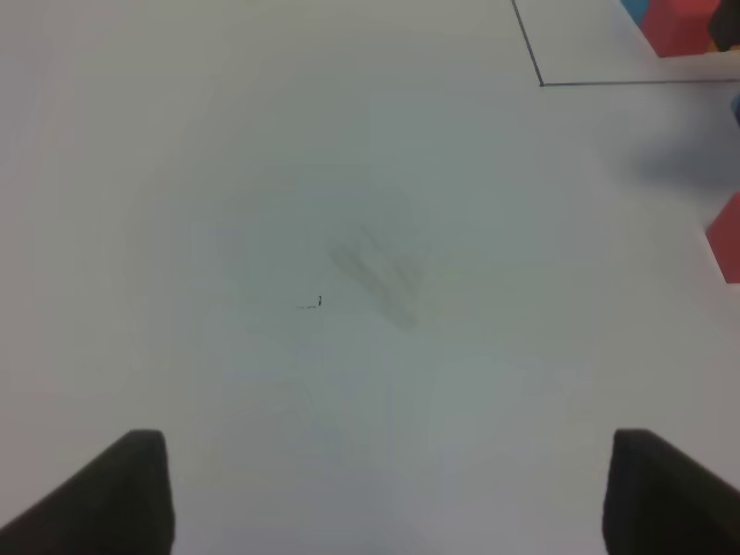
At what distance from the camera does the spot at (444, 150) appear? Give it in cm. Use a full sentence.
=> The camera sees the spot at (444, 150) at a depth of 47.2 cm.
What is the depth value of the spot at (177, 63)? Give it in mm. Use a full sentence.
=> The spot at (177, 63) appears at a camera distance of 511 mm.
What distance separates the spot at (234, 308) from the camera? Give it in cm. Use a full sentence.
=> The z-distance from the camera to the spot at (234, 308) is 39.5 cm.
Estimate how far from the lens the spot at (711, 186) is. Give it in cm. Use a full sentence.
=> The distance between the lens and the spot at (711, 186) is 46.4 cm.
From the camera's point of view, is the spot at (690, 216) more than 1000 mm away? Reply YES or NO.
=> NO
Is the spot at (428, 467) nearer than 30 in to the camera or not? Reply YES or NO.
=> YES
